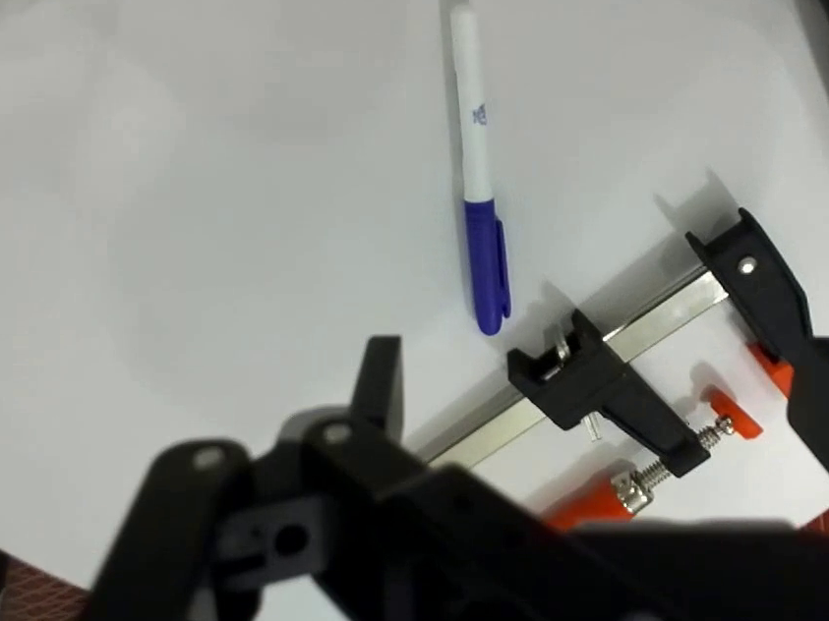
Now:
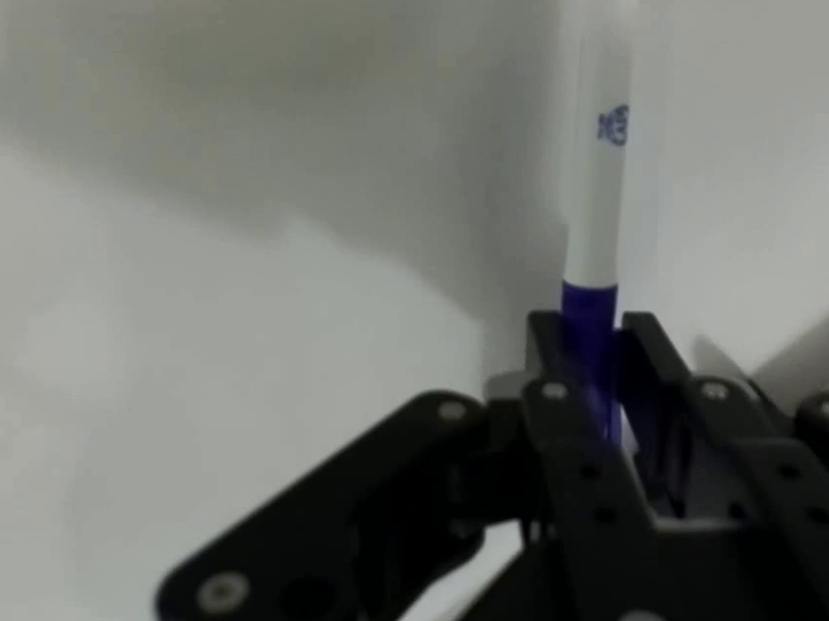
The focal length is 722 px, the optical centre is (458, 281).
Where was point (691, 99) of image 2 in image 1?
[533, 141]
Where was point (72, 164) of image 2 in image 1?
[171, 169]
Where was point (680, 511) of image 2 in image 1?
on the gripper
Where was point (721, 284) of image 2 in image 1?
[556, 249]
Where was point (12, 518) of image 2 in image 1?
[124, 379]
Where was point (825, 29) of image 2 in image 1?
[610, 104]
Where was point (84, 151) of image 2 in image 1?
[178, 162]
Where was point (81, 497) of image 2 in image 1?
[166, 367]
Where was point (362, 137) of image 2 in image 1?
[340, 158]
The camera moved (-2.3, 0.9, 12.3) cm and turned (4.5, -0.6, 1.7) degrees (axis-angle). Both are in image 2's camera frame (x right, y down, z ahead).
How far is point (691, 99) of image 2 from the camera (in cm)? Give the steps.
In image 1: (533, 141)
Lens distortion: small
Without the rotation = (533, 141) rotated by (-4.5, 0.6, -1.7) degrees = (536, 197)
Disparity in x = 536 − 691 = -155 px
Pixels from centre = 536 − 458 = 78 px
Depth = (focal length × move right − pixels from centre × move ahead) ÷ disparity = (722 × (-2.3) − 78 × 12.3) ÷ (-155) = (-1660.6 − 959.4) ÷ (-155) = -2620 ÷ (-155) = 16.9 cm
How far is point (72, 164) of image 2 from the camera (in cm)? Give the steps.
In image 1: (171, 169)
Lens distortion: small
Without the rotation = (171, 169) rotated by (-4.5, 0.6, -1.7) degrees = (180, 235)
Disparity in x = 180 − 72 = 108 px
Pixels from centre = 180 − 458 = -278 px
Depth = (focal length × move right − pixels from centre × move ahead) ÷ disparity = (722 × (-2.3) − (-278) × 12.3) ÷ 108 = (-1660.6 − (-3419.4)) ÷ 108 = 1758.8 ÷ 108 = 16.3 cm
